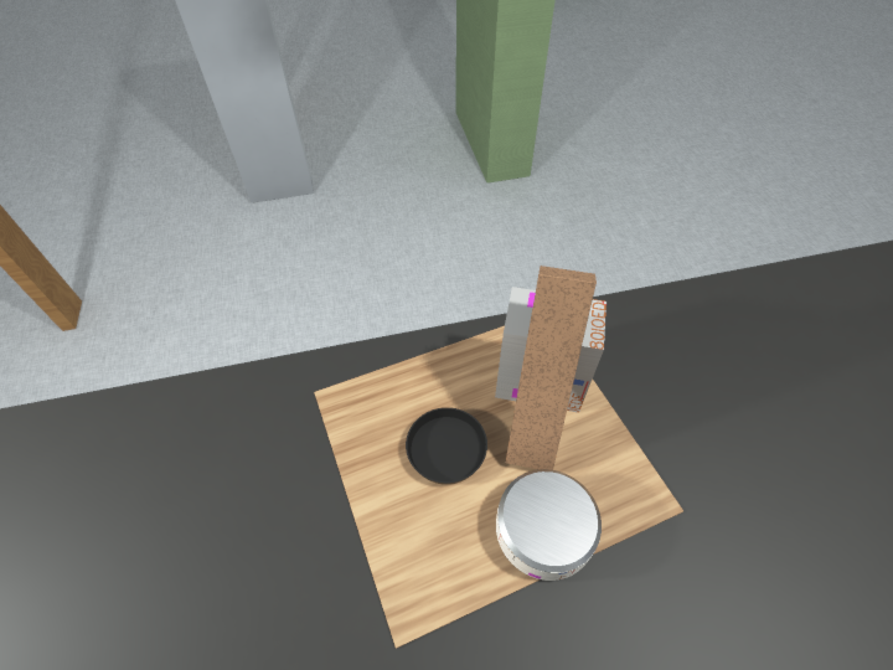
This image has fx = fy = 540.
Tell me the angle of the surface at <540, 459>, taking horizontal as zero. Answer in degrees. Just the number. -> 64
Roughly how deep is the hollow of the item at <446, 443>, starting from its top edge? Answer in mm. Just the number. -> 11
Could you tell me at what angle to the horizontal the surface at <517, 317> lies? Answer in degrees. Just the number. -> 0
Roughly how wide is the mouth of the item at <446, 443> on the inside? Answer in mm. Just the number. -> 74
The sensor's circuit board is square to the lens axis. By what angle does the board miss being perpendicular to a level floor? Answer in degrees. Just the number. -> 53
